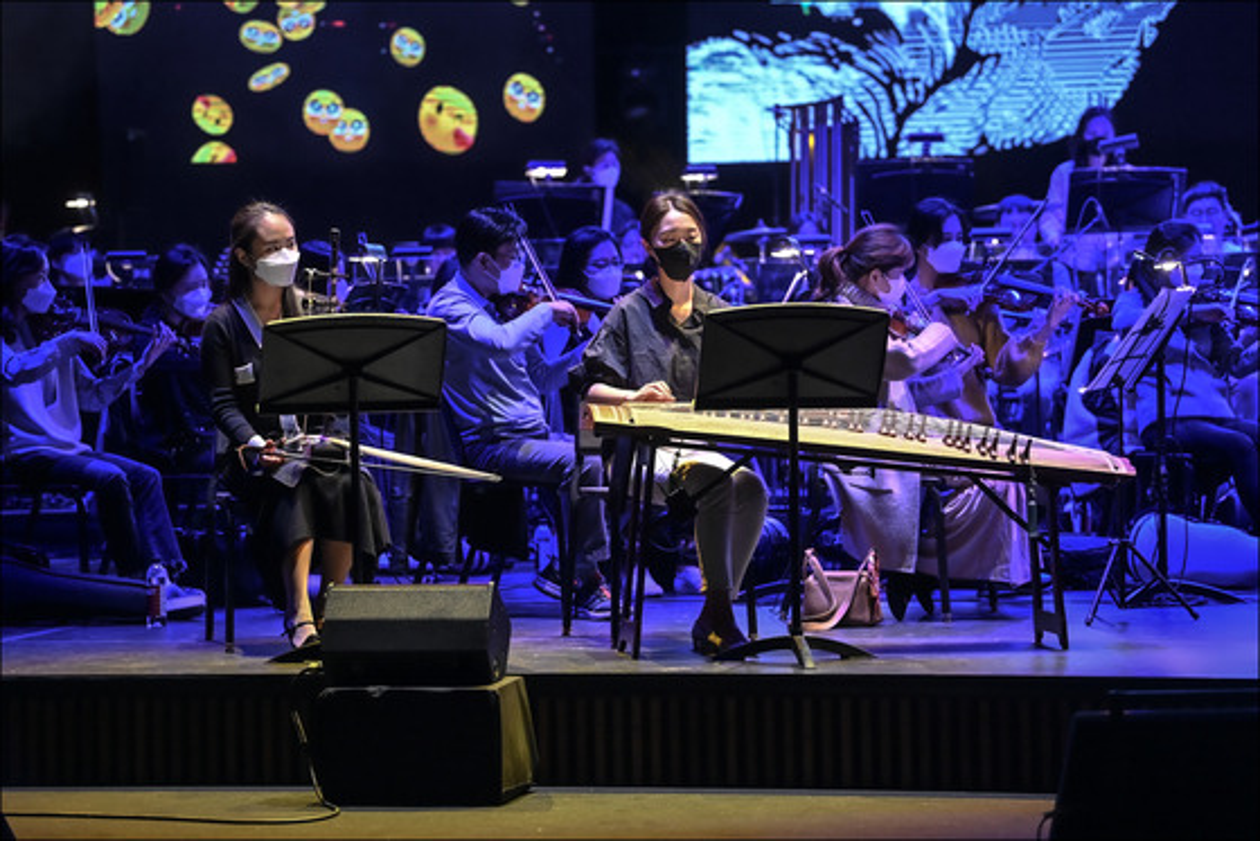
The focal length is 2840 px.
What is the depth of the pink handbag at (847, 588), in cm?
922.6
